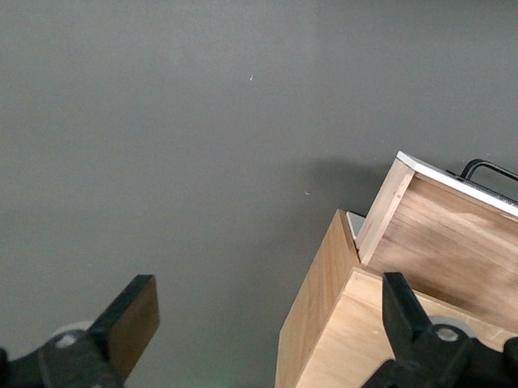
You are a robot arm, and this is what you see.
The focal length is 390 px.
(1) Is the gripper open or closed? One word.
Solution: Open
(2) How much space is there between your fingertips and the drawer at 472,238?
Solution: ~42.9 cm
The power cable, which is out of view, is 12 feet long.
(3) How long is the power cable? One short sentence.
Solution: The power cable is 12 feet long.
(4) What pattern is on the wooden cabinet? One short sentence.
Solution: It has a natural wood grain pattern.
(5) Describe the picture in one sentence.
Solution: An open robot gripper is above a plain grey surface, next to a small wooden cabinet with its drawer pulled out.
